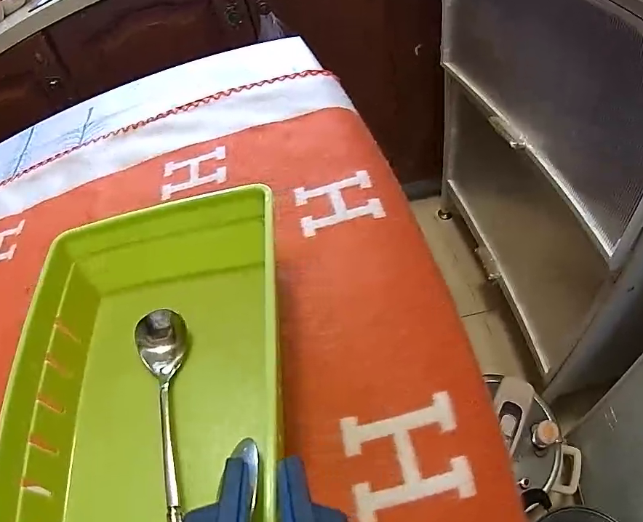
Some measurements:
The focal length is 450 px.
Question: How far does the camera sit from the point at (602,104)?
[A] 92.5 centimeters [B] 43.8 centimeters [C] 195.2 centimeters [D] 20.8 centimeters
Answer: [B]

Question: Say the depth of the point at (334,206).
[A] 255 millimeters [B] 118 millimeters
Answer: [A]

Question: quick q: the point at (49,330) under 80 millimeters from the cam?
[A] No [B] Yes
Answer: [A]

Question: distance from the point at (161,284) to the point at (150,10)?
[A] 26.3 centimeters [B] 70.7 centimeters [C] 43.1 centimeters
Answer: [B]

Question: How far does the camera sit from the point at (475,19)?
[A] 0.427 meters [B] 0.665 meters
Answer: [B]

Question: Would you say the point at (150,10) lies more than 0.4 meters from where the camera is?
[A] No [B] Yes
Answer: [B]

